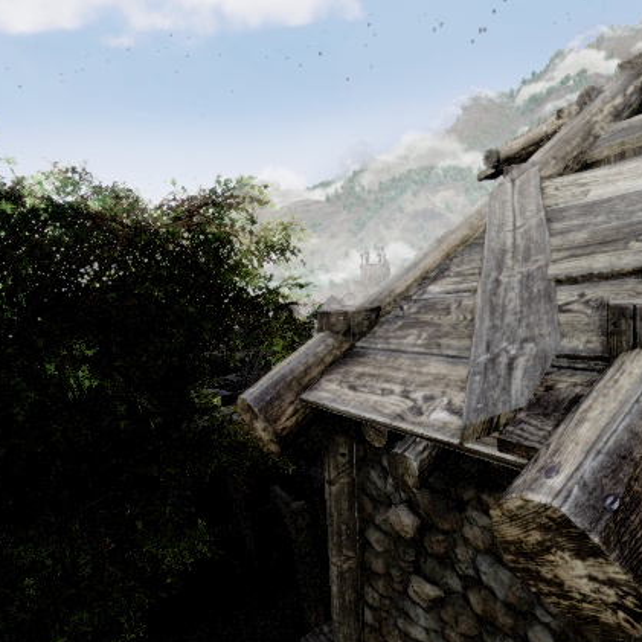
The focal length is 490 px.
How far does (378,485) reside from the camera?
3.77m

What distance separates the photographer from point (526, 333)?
2468 millimetres

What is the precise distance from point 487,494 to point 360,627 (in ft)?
7.09

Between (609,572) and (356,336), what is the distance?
8.69 ft

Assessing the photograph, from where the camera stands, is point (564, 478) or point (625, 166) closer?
point (564, 478)

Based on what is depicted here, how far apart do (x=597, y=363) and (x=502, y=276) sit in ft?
3.55

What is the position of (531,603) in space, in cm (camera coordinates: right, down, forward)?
(119, 159, 260)

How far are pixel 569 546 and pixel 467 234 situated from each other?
3.46 metres

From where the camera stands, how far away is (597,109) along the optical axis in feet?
18.3

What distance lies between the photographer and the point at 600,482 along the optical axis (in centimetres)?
143

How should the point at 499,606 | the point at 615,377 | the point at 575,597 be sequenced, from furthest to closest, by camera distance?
the point at 499,606 → the point at 615,377 → the point at 575,597

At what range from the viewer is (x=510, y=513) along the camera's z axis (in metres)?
1.60

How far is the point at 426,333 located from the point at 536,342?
0.96 metres

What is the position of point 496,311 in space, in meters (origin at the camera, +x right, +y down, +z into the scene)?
(1.01, -0.05, 2.74)

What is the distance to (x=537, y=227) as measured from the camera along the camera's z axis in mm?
3512

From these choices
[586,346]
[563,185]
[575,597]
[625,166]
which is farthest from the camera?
[563,185]

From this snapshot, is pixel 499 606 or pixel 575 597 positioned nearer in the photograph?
pixel 575 597

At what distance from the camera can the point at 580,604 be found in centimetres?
153

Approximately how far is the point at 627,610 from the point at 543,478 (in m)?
0.43

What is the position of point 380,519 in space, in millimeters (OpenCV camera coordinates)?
(484, 1594, 3807)

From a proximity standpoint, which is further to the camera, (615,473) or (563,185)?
(563,185)

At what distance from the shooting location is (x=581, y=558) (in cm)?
140

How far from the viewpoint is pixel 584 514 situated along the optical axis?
4.50ft
